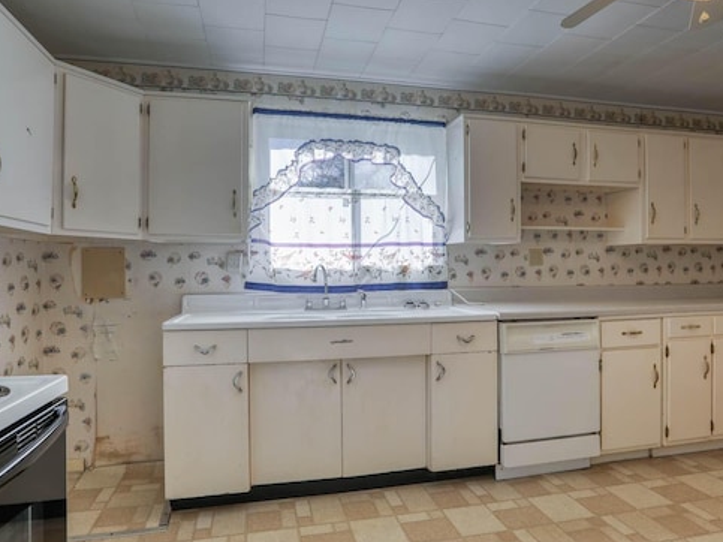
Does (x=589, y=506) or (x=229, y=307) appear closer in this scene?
(x=589, y=506)

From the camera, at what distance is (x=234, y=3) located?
1.98 metres

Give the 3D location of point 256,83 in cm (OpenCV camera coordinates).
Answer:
(-64, -115, 265)

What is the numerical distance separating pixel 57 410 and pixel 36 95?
1.30 m

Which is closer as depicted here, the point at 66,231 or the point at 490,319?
the point at 66,231

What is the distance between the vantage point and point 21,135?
1.58 meters

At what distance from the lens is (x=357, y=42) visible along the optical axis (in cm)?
235

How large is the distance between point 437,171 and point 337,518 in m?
2.04

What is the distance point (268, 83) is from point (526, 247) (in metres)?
2.02

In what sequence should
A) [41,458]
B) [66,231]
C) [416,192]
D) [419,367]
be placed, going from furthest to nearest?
[416,192]
[419,367]
[66,231]
[41,458]

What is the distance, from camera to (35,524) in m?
0.98

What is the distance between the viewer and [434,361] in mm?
2304

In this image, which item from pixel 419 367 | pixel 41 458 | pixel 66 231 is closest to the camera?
pixel 41 458

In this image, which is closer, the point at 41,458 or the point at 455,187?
the point at 41,458

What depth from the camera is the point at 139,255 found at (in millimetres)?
2483

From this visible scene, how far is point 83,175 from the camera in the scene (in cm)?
197

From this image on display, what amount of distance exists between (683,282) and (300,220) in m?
2.93

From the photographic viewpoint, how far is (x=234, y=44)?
91.7 inches

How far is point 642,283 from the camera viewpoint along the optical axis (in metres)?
3.28

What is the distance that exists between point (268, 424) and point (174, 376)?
504 mm

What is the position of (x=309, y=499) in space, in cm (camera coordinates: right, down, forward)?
(-26, 114, 220)

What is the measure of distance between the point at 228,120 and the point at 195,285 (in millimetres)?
957

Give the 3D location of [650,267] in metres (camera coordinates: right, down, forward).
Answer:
(2.14, -0.03, 3.30)
